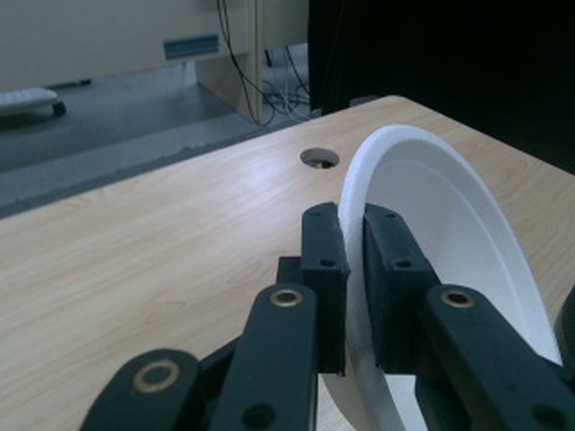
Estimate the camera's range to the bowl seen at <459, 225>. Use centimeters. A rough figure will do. 20 cm
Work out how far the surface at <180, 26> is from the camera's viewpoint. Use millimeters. 1397 mm
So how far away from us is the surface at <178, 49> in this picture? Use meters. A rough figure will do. 1.44 m
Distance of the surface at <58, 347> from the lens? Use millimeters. 281 mm
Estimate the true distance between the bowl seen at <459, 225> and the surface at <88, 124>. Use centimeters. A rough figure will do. 185 cm
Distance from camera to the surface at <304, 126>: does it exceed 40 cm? yes
